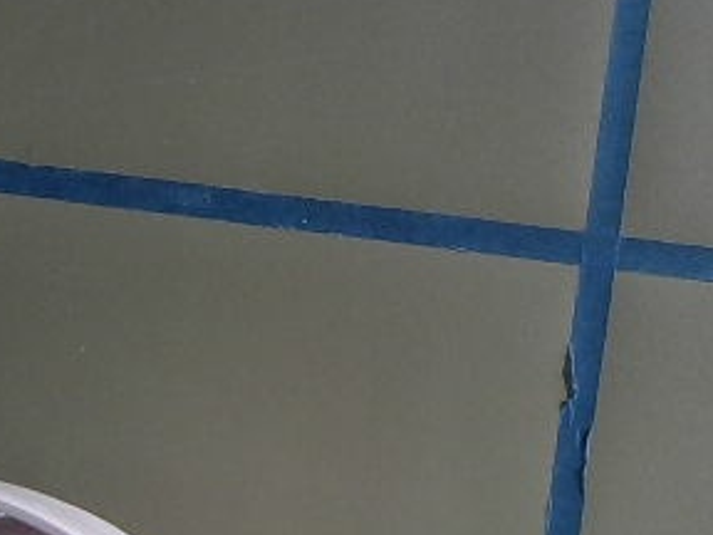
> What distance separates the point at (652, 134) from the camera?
Somewhere near 13.0 inches.
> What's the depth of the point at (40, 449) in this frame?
Looks like 13.8 inches.
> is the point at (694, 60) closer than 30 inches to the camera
Yes.
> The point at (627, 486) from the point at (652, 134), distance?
~4.1 inches
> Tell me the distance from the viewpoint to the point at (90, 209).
Looks like 13.8 inches.
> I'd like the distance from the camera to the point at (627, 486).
It's roughly 13.0 inches from the lens.
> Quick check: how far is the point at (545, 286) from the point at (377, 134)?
About 2.6 inches, straight-line.
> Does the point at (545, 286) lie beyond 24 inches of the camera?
No.
